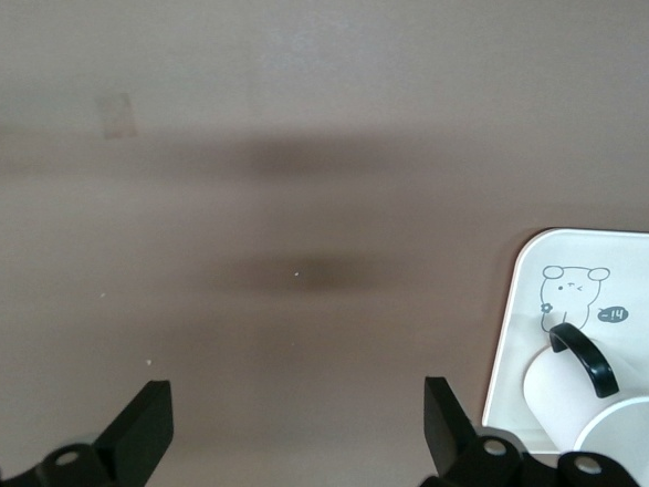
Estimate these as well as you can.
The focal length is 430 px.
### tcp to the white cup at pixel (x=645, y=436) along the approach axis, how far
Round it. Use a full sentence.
In the gripper's forward direction, the gap from the tips to the white cup at pixel (x=645, y=436) measures 17 centimetres.

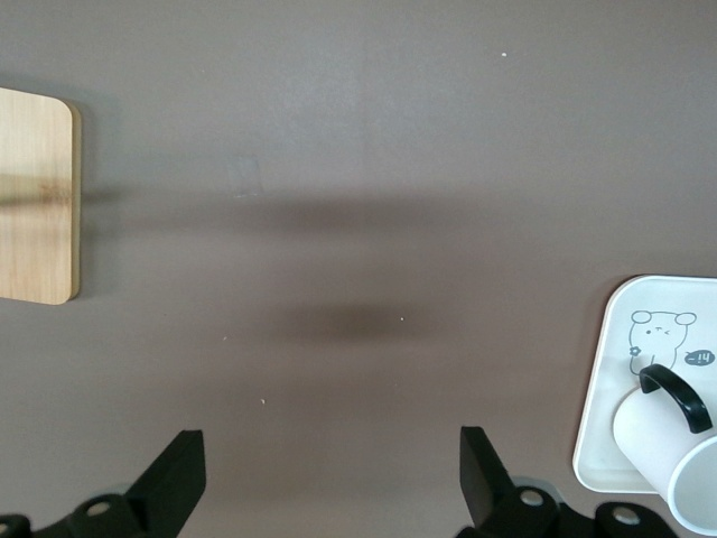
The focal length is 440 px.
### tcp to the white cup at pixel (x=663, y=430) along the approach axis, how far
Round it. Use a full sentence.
In the gripper's forward direction, the gap from the tips to the white cup at pixel (x=663, y=430) measures 18 centimetres.

